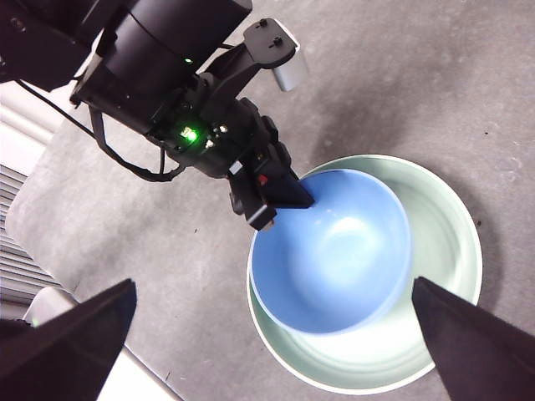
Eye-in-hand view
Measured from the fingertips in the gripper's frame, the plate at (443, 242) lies 5.4 in to the right, 2.8 in down and 6.7 in forward.
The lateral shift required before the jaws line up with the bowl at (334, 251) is 2.2 in to the right.
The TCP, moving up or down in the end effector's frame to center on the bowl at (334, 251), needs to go 3.8 in down.
